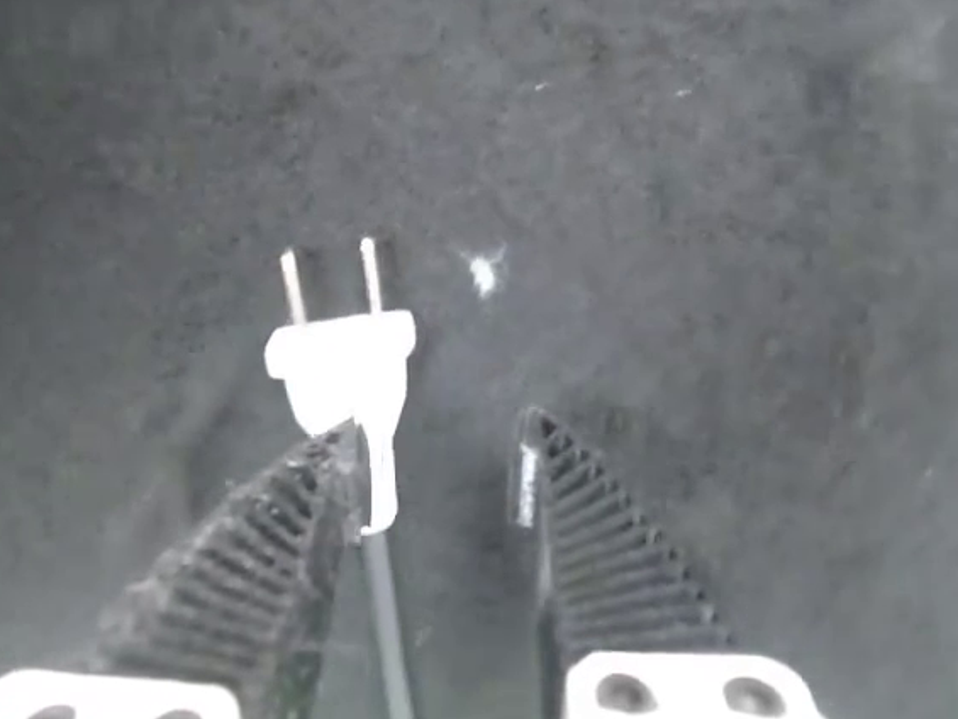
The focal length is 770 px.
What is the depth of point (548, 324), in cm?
13.7
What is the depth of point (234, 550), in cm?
9.2
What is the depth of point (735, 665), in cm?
7.8
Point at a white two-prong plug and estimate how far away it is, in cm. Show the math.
Location: (341, 368)
Opposite edges: (272, 376), (405, 390)
Apparent span = sqrt((405 - 272)**2 + (390 - 376)**2) = 134 px
Real span ~ 2.3 cm
Depth = focal length * real span / apparent span = 770 * 2.3 / 134 = 13.2 cm
